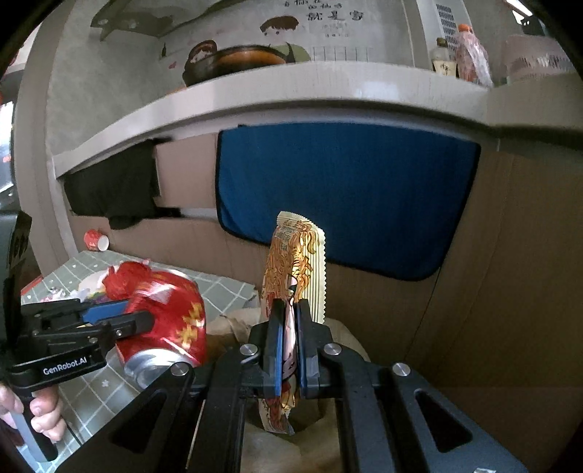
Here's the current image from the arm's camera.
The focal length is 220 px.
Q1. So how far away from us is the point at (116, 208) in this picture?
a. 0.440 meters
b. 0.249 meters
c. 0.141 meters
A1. a.

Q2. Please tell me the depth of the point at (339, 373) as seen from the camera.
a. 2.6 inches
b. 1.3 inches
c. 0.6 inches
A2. a.

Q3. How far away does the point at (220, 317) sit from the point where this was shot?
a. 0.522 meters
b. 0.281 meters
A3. b.

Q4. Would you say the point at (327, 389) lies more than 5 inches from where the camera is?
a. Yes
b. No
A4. b.

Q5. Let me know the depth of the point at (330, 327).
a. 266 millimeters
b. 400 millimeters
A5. a.

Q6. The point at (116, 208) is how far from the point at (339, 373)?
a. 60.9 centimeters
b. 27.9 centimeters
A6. a.

